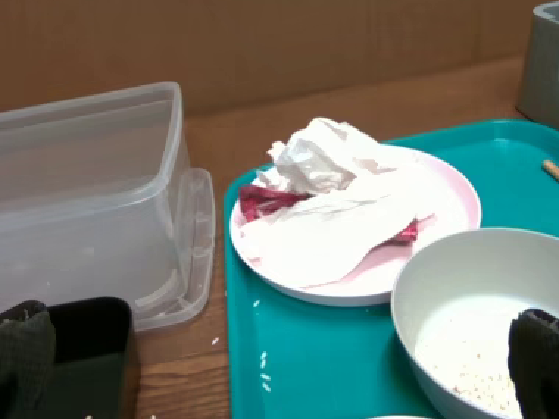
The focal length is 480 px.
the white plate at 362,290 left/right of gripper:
Right.
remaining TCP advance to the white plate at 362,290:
17.0 cm.
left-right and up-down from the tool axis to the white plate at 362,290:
5.1 cm right, then 14.0 cm down.
